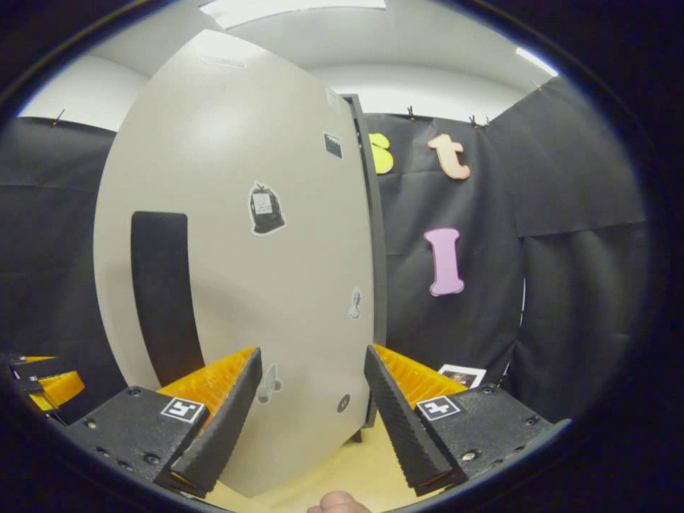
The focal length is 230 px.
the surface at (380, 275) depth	0.372 metres
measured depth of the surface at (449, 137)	0.879 metres
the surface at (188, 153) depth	0.126 metres
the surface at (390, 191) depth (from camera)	0.895 metres
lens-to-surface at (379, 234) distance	0.371 metres
